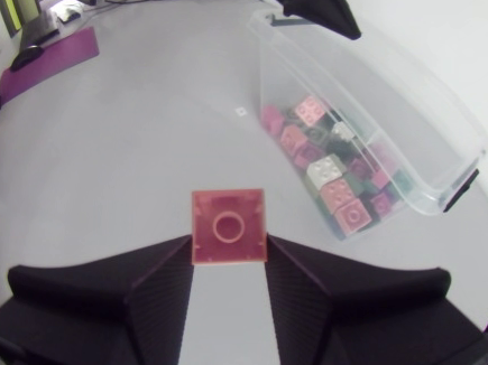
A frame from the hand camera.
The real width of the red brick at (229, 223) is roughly 3 centimeters.
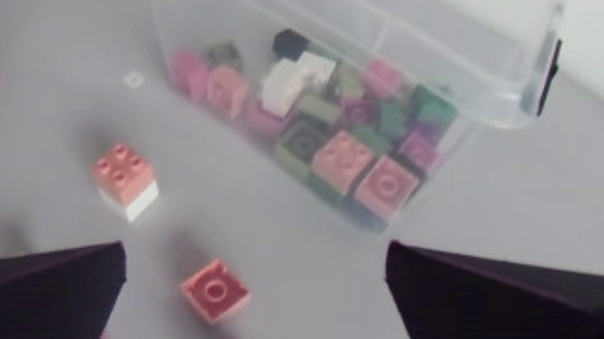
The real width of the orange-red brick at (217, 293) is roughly 3 centimeters.
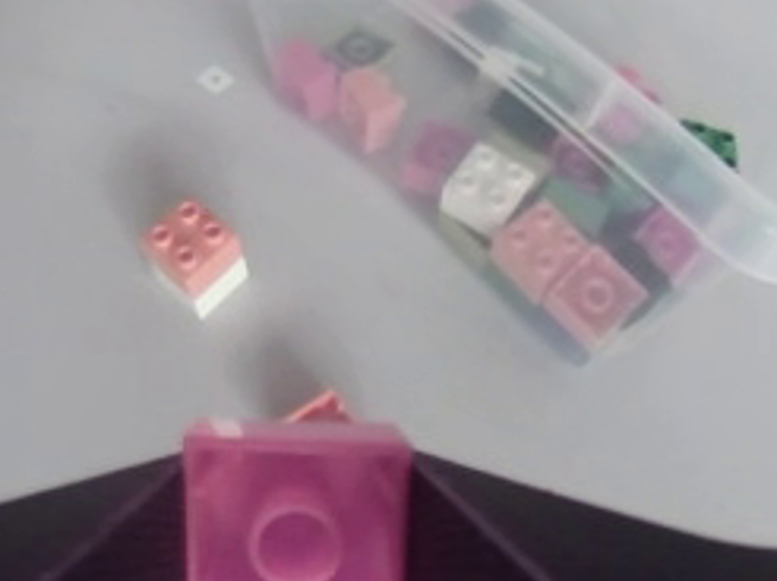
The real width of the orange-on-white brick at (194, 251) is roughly 5 centimeters.
